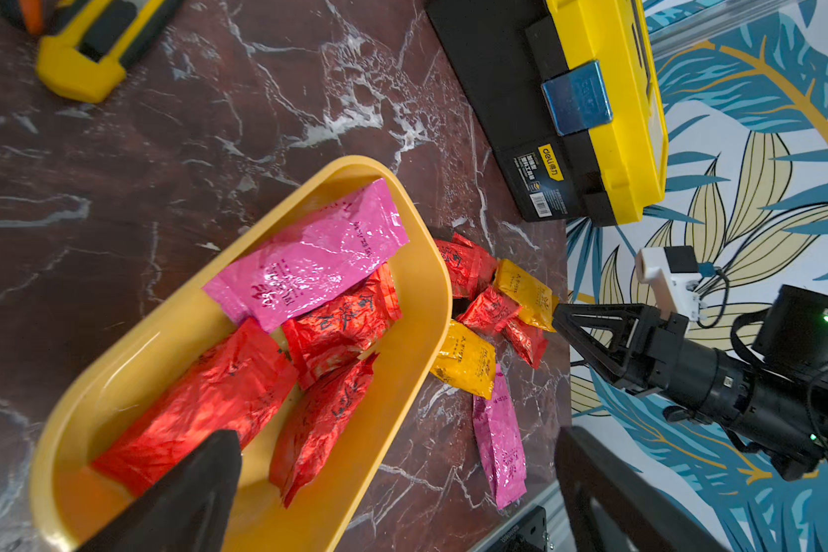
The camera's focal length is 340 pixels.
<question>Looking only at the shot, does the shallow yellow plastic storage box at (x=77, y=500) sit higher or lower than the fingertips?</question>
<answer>lower</answer>
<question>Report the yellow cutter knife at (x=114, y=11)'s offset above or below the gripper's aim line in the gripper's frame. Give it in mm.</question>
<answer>115 mm up</answer>
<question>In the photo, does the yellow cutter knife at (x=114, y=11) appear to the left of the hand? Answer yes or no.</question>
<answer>yes</answer>
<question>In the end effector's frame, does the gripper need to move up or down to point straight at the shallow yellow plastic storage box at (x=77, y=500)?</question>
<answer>down</answer>
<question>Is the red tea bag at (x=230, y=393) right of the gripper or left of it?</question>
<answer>left</answer>
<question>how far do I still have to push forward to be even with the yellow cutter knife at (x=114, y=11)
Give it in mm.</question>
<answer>155 mm</answer>
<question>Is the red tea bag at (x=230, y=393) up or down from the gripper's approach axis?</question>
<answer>down</answer>
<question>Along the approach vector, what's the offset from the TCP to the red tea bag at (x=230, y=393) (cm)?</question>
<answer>8.0 cm</answer>
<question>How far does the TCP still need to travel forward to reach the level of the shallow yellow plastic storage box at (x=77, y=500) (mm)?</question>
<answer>18 mm</answer>
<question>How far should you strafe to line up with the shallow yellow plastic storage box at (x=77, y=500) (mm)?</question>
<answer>134 mm to the left</answer>
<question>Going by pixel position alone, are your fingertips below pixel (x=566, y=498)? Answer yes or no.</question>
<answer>no</answer>
